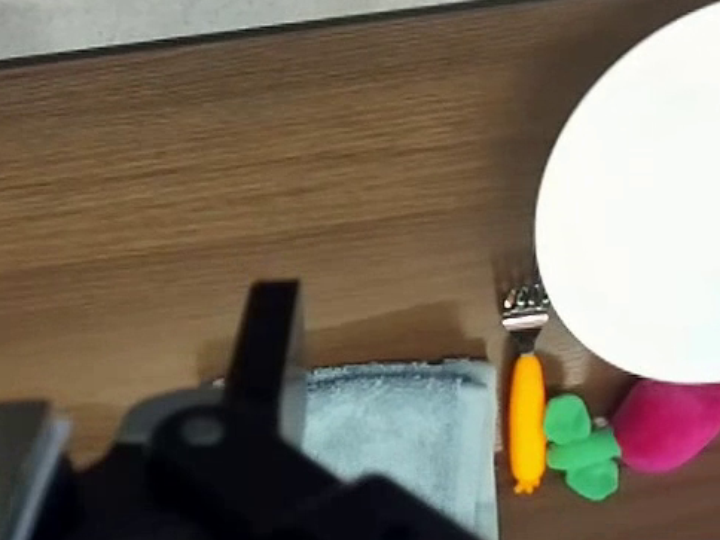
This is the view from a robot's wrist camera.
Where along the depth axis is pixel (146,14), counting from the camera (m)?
Close to 1.258 m.
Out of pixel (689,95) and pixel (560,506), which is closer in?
That would be pixel (689,95).
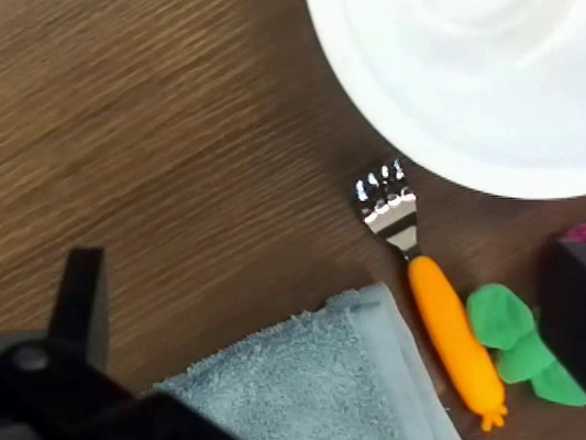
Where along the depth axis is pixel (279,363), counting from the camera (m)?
Close to 0.377 m.
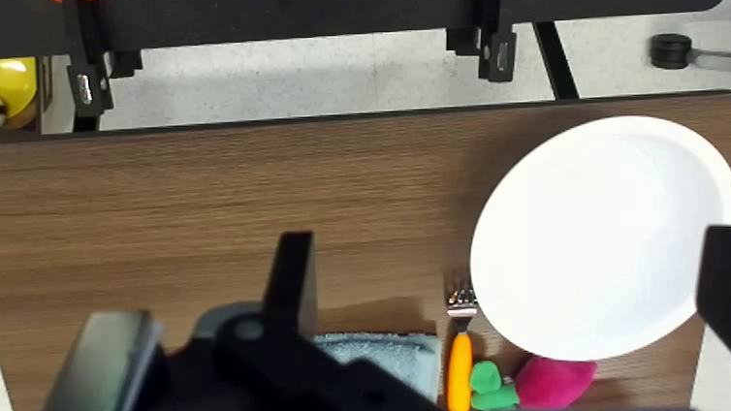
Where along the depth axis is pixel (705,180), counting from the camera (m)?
Close to 0.538 m.
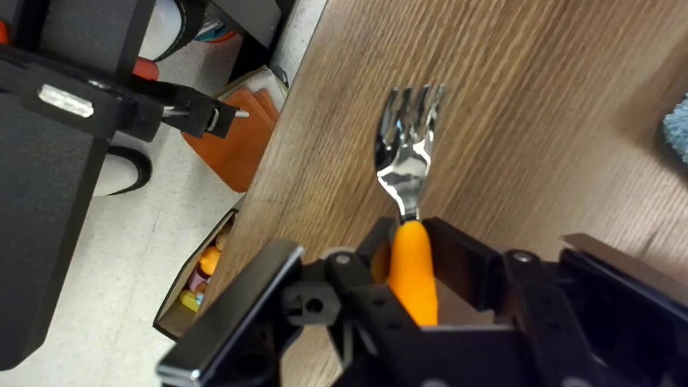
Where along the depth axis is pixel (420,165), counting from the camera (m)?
Close to 0.180 m.
